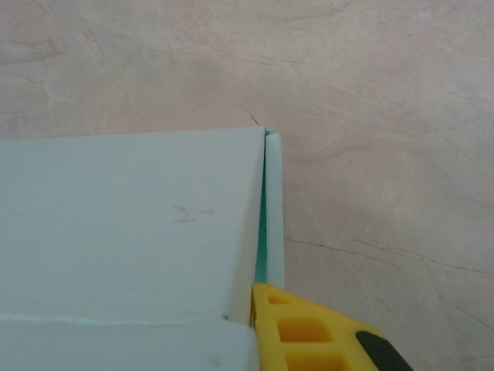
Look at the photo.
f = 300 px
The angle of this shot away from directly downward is 31 deg.
